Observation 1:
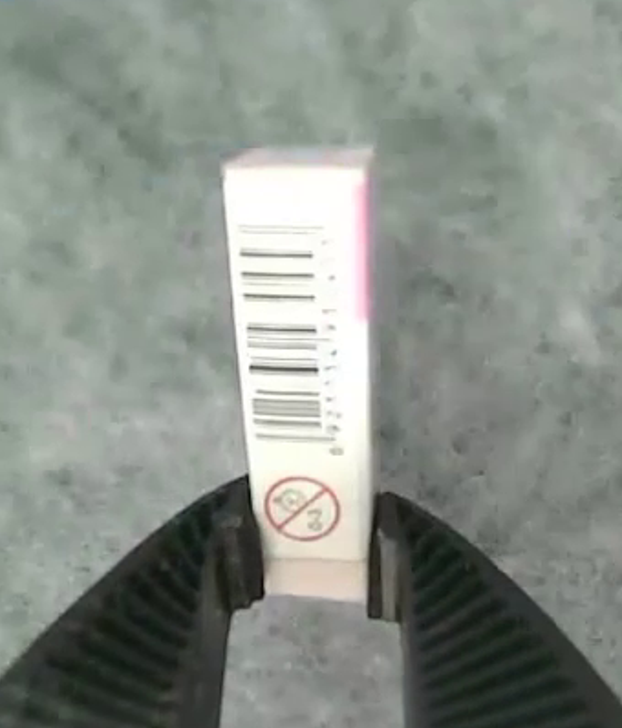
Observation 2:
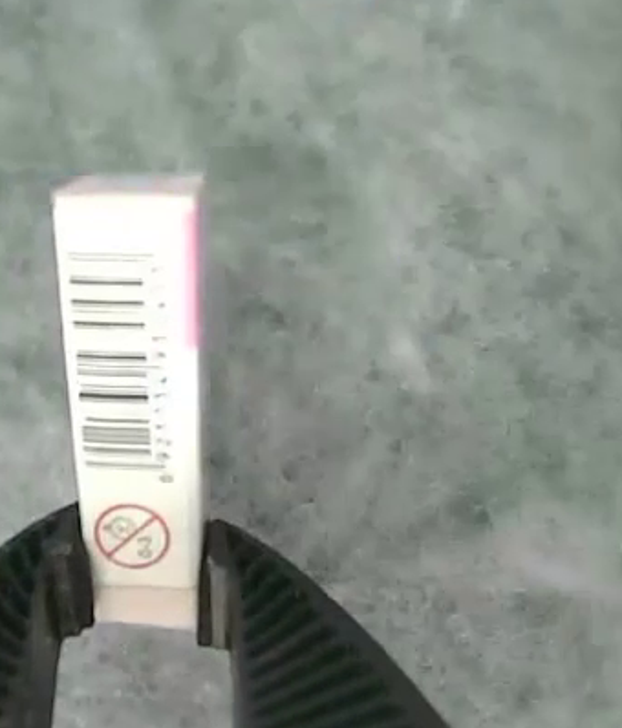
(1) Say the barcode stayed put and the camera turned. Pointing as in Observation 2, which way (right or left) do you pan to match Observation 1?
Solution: left
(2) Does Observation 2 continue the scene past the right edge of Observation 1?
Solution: yes
